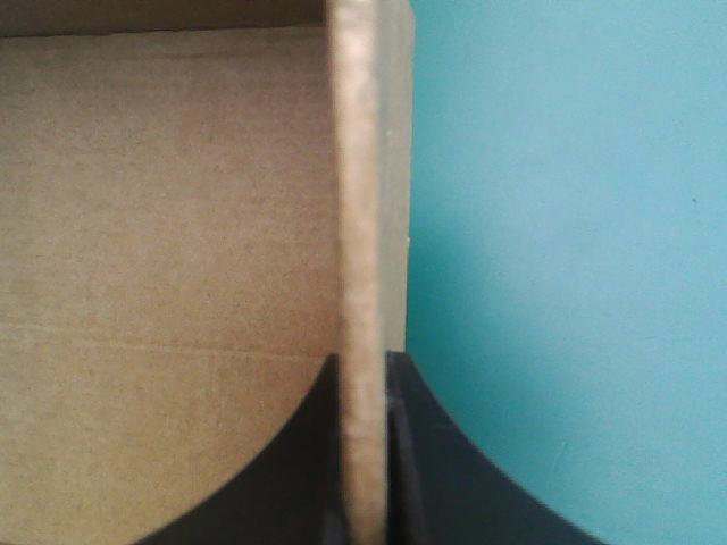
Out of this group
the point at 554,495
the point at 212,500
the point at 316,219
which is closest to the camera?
the point at 212,500

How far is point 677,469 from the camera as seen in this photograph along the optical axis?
24.0 cm

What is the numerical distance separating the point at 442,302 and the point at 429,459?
201 mm

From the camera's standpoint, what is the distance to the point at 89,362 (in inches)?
6.73

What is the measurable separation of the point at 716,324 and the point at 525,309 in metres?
0.079

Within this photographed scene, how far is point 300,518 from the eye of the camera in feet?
0.209

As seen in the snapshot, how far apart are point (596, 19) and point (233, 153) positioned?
219 millimetres

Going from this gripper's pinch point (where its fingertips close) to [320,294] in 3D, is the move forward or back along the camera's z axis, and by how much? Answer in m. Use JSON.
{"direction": "forward", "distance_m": 0.042}

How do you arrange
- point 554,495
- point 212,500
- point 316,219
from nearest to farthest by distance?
point 212,500 < point 316,219 < point 554,495

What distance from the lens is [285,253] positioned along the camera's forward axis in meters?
0.163

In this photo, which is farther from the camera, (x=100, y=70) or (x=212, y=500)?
(x=100, y=70)

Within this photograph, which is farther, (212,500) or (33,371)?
(33,371)

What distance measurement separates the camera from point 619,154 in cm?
27.1

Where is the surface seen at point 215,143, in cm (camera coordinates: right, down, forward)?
(-4.2, -2.9, 16.0)

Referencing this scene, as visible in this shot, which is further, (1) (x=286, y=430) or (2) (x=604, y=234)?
(2) (x=604, y=234)

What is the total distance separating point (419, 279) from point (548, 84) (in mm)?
119

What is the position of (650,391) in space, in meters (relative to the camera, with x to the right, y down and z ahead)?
(0.126, 0.064, 0.248)

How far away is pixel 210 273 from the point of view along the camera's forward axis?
165mm

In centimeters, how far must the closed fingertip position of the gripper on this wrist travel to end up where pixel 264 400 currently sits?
5.7

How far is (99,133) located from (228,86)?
41 millimetres

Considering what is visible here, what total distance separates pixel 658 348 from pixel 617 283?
33 mm

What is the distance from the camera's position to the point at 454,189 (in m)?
0.288

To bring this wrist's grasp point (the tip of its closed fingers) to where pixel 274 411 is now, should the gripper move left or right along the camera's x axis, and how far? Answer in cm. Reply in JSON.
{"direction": "left", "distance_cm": 2.8}

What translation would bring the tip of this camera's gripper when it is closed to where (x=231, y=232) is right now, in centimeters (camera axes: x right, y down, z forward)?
(-4.0, -3.6, 4.1)

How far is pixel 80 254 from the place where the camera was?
16.8 cm

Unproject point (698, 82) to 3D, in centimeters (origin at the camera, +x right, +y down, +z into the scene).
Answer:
(15.9, -7.8, 26.8)

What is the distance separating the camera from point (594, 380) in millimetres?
254
